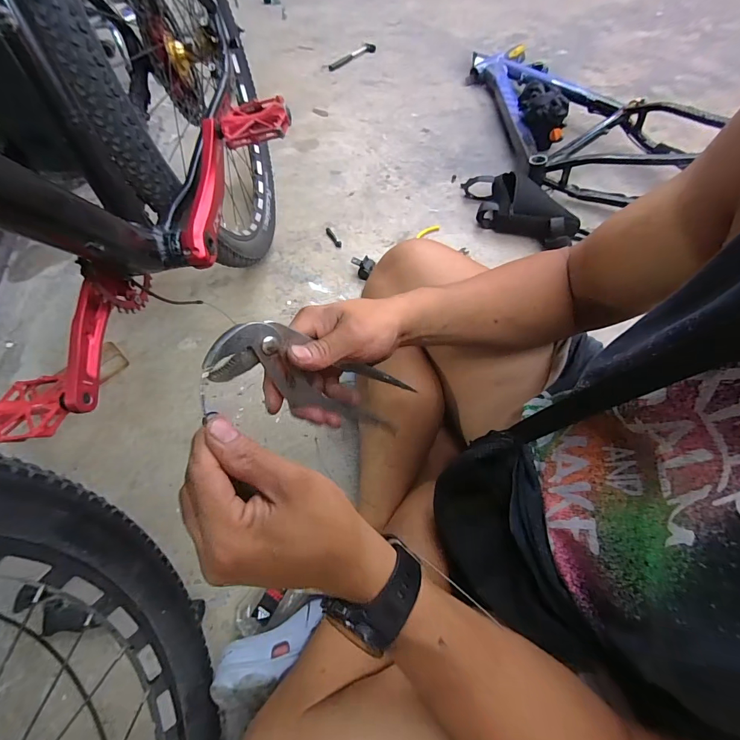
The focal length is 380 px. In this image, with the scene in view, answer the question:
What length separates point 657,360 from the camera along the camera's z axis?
27.6 centimetres

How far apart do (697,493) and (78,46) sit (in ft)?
2.216

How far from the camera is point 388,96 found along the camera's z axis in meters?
1.360

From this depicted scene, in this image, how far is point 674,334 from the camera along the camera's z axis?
0.271 metres

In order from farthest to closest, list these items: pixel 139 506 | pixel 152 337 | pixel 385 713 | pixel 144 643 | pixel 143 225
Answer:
pixel 152 337
pixel 139 506
pixel 143 225
pixel 144 643
pixel 385 713

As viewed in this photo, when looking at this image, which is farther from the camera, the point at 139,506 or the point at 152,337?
the point at 152,337

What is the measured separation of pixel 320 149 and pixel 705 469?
4.089 feet

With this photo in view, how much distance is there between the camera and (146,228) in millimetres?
448

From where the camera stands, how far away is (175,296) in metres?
0.843

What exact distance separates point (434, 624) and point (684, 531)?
17.4 centimetres

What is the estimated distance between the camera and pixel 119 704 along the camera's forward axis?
0.488 metres

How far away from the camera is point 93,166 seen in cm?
40.8

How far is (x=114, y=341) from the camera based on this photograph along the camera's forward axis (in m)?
0.791

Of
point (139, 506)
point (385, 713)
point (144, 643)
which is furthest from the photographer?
point (139, 506)

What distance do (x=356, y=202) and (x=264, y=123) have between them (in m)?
0.548

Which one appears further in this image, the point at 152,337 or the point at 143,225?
the point at 152,337

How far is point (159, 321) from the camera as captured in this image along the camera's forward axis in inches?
31.82

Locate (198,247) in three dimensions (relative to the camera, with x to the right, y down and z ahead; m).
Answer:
(-0.207, -0.147, 0.459)

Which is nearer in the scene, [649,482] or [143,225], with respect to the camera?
[649,482]

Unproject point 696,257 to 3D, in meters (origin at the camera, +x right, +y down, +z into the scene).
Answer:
(0.264, -0.091, 0.307)

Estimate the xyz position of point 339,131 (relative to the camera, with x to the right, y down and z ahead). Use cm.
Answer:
(-9.9, -77.7, 123.5)

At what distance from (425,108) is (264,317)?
0.991 m

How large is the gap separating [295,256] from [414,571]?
801 millimetres
